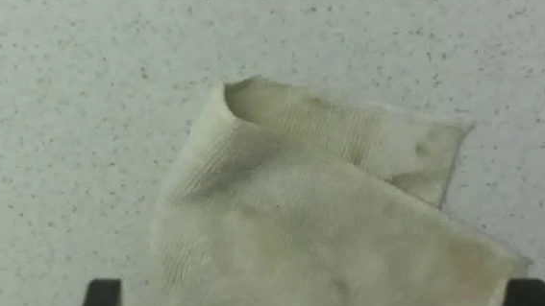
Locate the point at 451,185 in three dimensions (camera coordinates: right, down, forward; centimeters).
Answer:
(7.6, 1.5, 32.0)

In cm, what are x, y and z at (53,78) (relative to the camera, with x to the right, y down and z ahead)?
(-9.7, -3.4, 30.7)

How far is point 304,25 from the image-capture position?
307mm

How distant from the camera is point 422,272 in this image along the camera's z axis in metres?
0.321

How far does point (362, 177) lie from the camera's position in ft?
1.026

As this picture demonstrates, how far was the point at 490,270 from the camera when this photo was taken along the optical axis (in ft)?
1.052

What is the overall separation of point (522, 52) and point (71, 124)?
0.193 meters

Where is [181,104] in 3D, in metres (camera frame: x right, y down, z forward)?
(-0.040, -0.021, 0.310)

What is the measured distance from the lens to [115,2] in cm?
30.3

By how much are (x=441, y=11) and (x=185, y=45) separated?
107mm

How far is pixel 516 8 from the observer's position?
310mm

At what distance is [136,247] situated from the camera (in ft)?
1.052

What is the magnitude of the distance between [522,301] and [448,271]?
0.166 metres

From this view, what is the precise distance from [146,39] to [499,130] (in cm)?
15.5

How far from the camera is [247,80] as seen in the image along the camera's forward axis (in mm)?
307

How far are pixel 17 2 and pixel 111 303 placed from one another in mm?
205

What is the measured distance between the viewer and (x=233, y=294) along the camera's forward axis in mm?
326

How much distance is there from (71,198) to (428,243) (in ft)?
0.526
